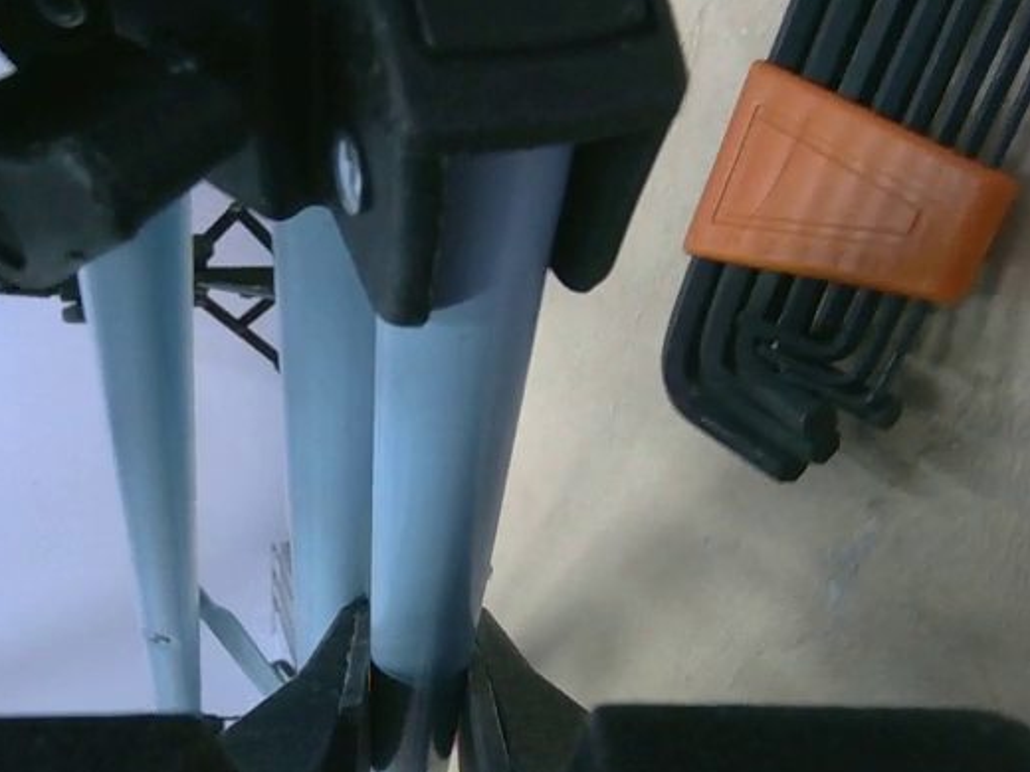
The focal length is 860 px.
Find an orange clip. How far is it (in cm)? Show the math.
Location: (844, 228)
Endpoints: (826, 279), (888, 119)
Size in the image = sqrt((888 - 826)**2 + (279 - 119)**2) = 172 px
Real size ~ 2.2 cm
Distance = focal length * real size / size in the image = 860 * 2.2 / 172 = 11.0 cm
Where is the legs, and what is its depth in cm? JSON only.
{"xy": [139, 428], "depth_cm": 13.7}
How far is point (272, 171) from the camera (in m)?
0.076
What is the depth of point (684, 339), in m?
0.144
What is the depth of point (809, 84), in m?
0.123
